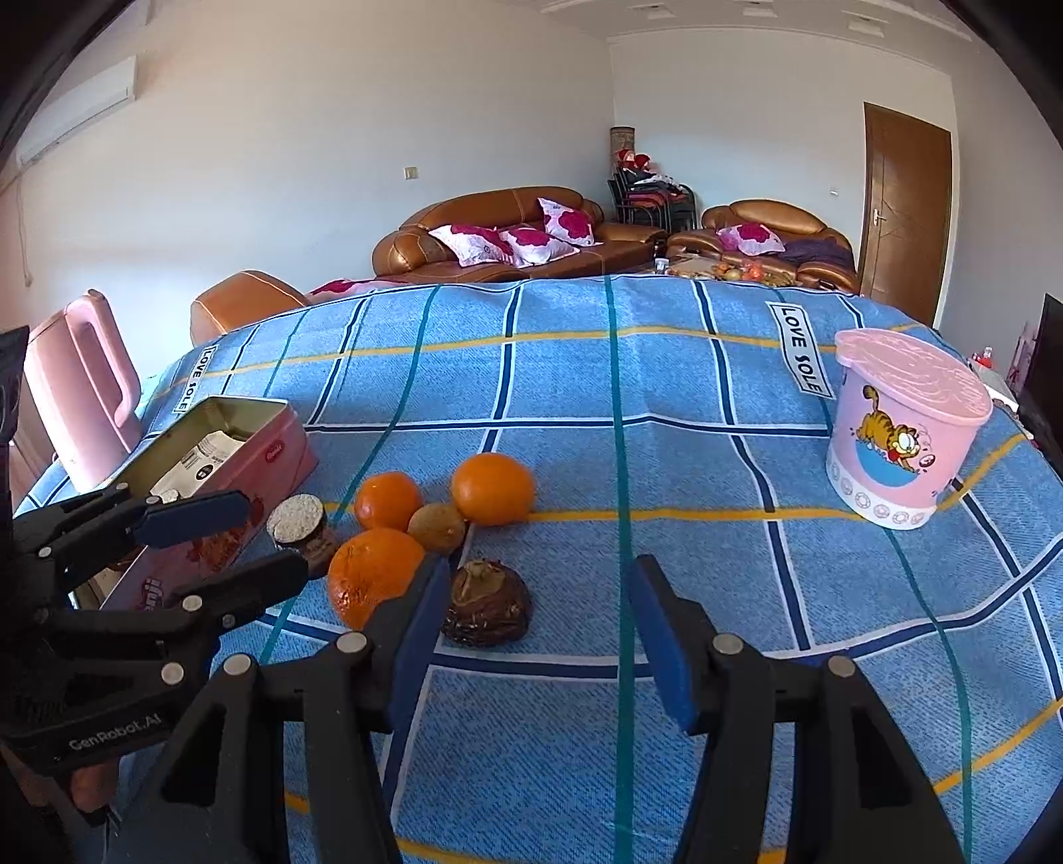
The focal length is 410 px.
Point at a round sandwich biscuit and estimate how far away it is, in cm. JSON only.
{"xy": [302, 526], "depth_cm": 17.1}
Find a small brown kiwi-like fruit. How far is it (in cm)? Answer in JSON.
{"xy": [437, 526], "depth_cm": 17.6}
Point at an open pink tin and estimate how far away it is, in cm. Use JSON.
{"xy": [265, 458], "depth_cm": 20.8}
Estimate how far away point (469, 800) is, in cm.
9.8
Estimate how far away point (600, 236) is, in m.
2.845
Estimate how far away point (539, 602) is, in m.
0.162
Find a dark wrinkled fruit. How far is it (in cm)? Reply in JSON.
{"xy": [487, 603], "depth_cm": 14.2}
